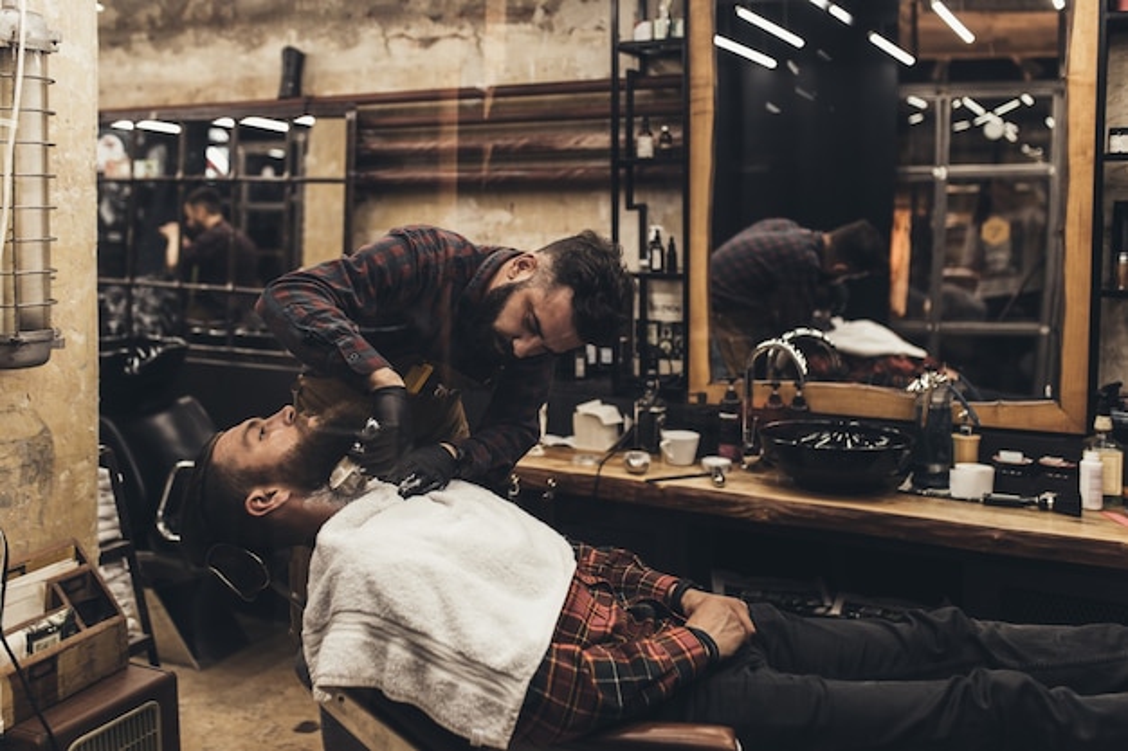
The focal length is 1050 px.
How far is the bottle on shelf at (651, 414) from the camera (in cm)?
321.5
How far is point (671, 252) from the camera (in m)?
3.311
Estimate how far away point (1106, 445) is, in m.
2.750
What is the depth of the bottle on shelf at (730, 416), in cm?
318.4
